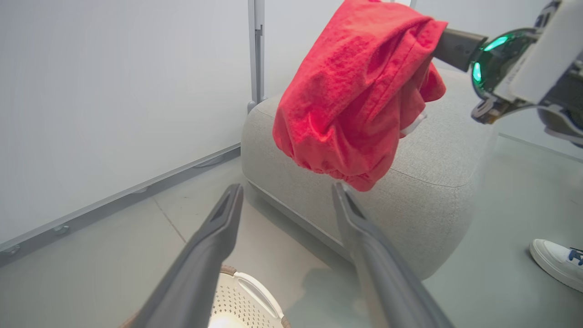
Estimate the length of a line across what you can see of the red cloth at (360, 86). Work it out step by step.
Physical size: about 9.4 cm
Edge pixels: (309, 52), (413, 121)
Apparent size = sqrt((413 - 309)^2 + (121 - 52)^2) = 125 px
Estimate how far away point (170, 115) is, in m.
0.64
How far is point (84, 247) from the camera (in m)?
0.54
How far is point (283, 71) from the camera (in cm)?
90.8
